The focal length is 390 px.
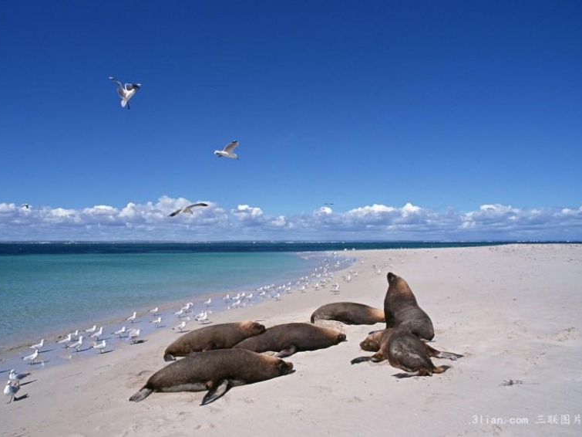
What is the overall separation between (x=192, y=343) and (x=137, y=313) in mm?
7734

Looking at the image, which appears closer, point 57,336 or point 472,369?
point 472,369

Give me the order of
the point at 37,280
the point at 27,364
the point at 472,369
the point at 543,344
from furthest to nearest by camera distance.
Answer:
the point at 37,280 > the point at 27,364 > the point at 543,344 > the point at 472,369

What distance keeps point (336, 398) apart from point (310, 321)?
6.23 m

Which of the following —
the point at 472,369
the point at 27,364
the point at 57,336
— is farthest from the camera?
the point at 57,336

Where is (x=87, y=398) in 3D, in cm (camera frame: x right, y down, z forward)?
(-349, 308, 666)

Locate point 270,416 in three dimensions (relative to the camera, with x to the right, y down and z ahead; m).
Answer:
(-0.27, 2.55, 5.04)

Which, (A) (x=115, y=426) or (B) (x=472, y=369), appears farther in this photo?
(B) (x=472, y=369)

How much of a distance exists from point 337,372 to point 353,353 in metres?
1.37

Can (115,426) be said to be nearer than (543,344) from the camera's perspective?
Yes

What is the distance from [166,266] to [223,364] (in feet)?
122

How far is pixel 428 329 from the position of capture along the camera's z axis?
840 centimetres

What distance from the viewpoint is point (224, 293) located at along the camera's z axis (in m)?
21.3

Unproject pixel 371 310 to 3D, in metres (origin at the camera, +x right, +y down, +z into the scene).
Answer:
(2.33, 2.67, 11.33)

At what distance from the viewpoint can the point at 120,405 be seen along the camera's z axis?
600cm

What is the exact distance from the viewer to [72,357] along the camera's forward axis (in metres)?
9.62

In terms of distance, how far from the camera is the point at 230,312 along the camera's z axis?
15.1m

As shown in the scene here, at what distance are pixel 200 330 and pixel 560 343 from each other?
24.2 feet

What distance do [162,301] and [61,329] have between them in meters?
5.95

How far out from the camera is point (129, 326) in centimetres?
1323

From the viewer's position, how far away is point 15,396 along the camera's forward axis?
7.07 m

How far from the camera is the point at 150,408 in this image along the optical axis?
18.7 feet

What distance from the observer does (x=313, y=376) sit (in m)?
6.57
